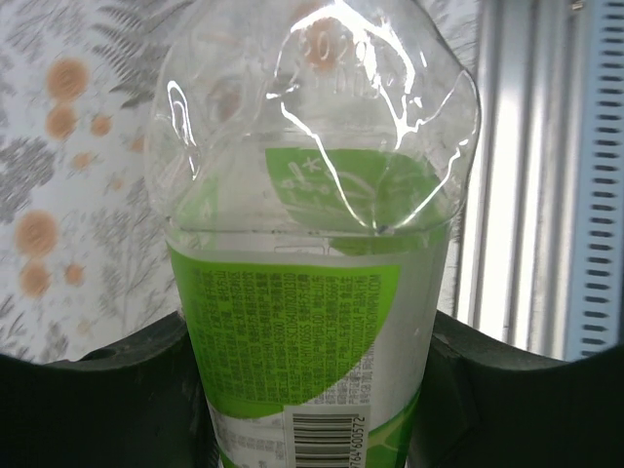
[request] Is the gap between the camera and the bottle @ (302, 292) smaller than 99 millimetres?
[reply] yes
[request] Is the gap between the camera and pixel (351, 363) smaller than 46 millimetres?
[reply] no
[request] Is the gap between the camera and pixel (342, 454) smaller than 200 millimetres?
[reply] yes
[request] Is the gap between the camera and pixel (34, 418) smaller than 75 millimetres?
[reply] yes
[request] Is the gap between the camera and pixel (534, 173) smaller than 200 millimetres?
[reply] no
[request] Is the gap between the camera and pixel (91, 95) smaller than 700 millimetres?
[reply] yes
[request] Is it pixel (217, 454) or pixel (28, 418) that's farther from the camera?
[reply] pixel (217, 454)
